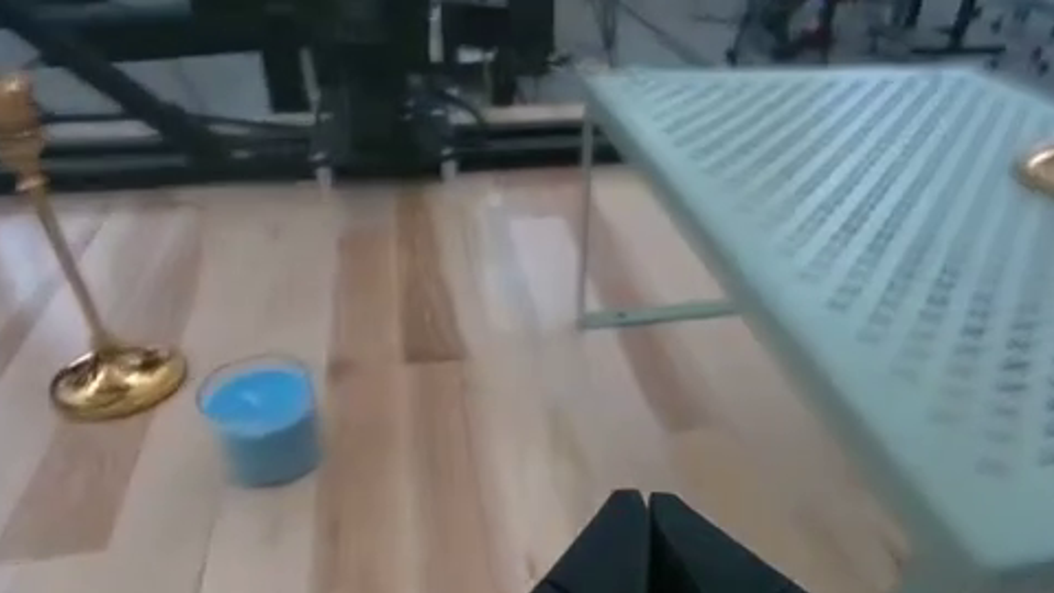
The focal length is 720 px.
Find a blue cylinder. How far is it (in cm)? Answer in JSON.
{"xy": [262, 418], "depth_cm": 32.4}
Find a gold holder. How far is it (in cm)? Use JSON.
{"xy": [95, 376], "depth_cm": 37.8}
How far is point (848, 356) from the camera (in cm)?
17.2
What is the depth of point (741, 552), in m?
0.082
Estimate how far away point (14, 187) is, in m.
0.571
